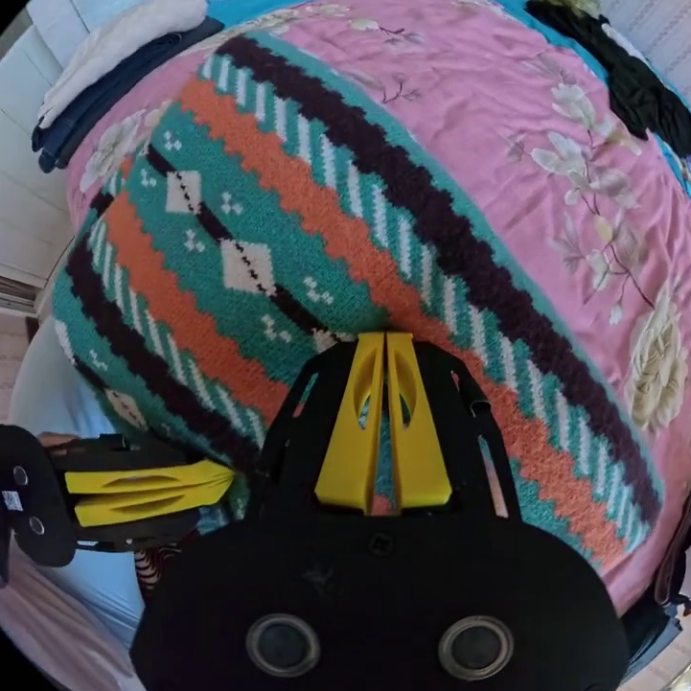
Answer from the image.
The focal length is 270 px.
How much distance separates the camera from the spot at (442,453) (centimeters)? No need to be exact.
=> around 7 cm
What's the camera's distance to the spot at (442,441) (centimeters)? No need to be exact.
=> around 7 cm
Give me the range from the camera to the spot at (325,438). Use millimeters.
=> around 75 mm
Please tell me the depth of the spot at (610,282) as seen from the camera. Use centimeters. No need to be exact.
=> around 20 cm
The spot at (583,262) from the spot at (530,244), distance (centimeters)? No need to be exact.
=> around 7 cm
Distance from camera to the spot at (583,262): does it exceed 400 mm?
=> no
